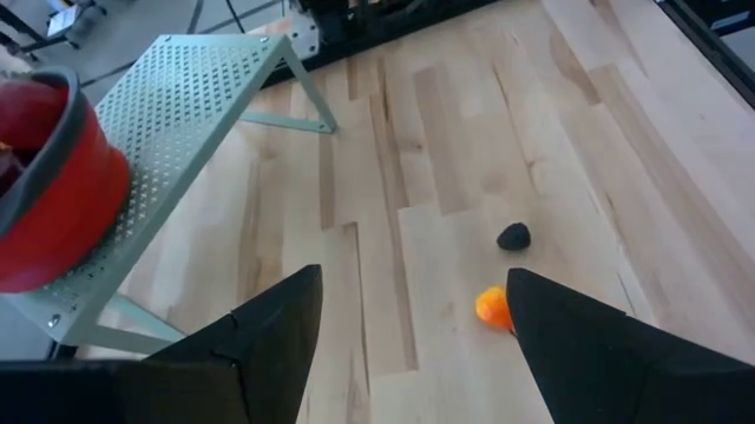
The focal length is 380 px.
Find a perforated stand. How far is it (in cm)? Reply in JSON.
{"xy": [171, 107], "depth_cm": 37.6}
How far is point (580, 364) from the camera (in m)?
0.07
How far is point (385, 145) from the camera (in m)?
0.44
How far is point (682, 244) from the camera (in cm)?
28.5
